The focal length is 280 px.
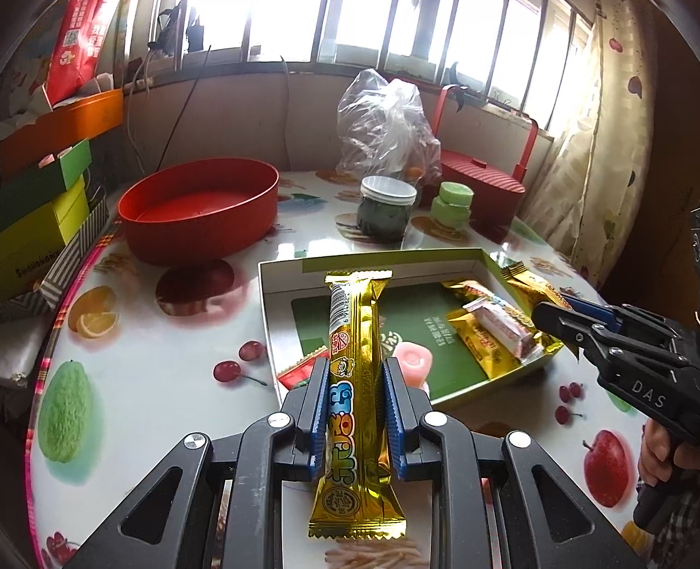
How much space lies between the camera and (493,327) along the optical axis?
0.678ft

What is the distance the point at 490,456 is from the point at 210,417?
0.546 ft

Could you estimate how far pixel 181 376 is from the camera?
6.70 inches

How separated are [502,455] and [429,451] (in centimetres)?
2.2

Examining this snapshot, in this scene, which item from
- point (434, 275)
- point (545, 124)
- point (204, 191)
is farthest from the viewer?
point (545, 124)

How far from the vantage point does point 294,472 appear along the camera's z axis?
63 millimetres

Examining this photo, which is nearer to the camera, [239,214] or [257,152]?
[239,214]

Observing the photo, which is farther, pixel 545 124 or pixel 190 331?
pixel 545 124

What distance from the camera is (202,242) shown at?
0.249m

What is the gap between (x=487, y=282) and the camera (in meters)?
0.296

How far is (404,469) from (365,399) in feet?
0.114

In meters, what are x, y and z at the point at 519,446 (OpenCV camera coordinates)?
(0.047, 0.044, 0.057)

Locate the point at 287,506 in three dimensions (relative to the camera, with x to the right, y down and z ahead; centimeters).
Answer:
(-3.7, 12.7, 12.1)

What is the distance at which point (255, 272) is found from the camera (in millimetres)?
267

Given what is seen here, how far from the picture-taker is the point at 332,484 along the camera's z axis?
0.072m

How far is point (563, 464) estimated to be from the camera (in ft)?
0.472

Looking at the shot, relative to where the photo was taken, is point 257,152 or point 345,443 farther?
point 257,152

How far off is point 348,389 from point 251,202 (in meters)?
0.234

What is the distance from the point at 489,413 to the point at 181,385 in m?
0.233

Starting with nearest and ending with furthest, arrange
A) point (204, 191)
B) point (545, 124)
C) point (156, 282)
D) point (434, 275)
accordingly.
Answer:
point (156, 282) → point (434, 275) → point (204, 191) → point (545, 124)

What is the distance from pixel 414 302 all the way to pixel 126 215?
366 millimetres

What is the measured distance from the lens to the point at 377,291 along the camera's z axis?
136 mm

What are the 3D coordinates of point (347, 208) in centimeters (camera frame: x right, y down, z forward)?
(-0.3, -11.2, 40.3)
